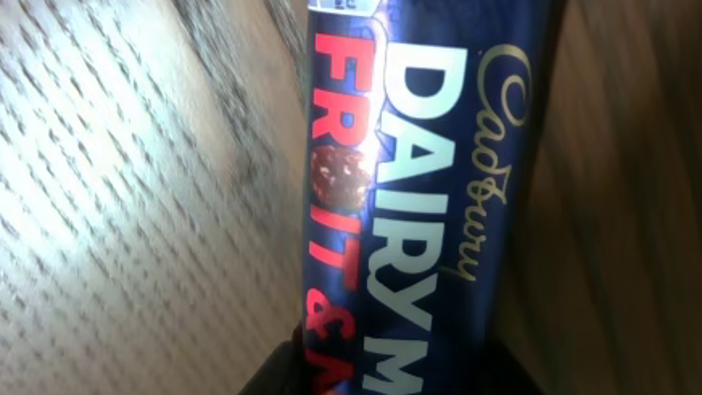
Along the viewing direction, how far away is point 264,179?
Options: 0.09 meters | 0.04 meters
Answer: 0.09 meters
Along the viewing direction, how far away is point 181,315?
Options: 0.40 meters | 0.79 meters | 0.10 meters | 0.20 meters
Answer: 0.10 meters
Along the viewing direction, how far away is point 366,302?
Options: 0.19 meters | 0.05 meters | 0.12 meters | 0.08 meters
Answer: 0.08 meters
Along the viewing direction, how far away is point 235,305?
Options: 0.46 meters | 0.10 meters | 0.21 meters | 0.05 meters
Answer: 0.10 meters
Along the viewing direction, how far away is point 430,229?
Options: 0.03 meters | 0.07 meters | 0.05 meters | 0.02 meters
Answer: 0.07 meters
Along the viewing direction, how far away is point 140,113?
Options: 0.08 meters | 0.06 meters | 0.04 meters
Answer: 0.08 meters
What's the distance from my viewpoint to point 4,260?
Options: 0.10 meters | 0.06 meters
Answer: 0.10 meters
Distance between point 366,302 and point 181,315 please
Options: 0.04 meters | 0.02 meters | 0.03 meters | 0.06 meters
Answer: 0.04 meters
